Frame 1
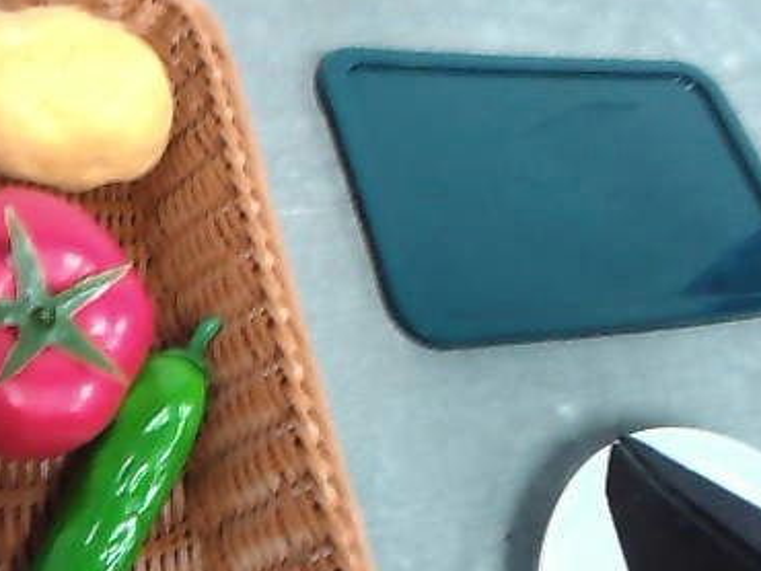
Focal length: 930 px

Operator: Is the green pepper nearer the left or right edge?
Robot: left
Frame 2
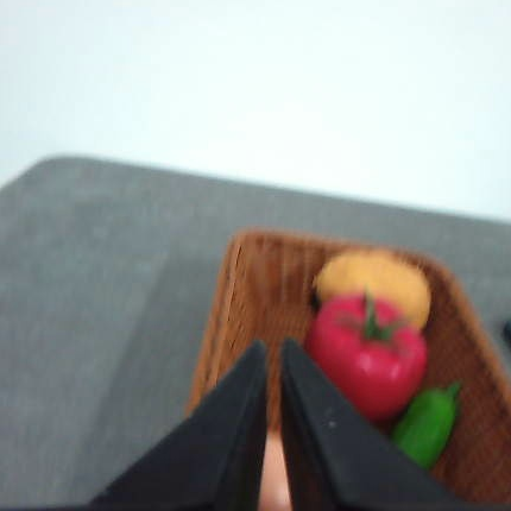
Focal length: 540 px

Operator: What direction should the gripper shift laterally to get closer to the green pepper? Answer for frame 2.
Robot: right
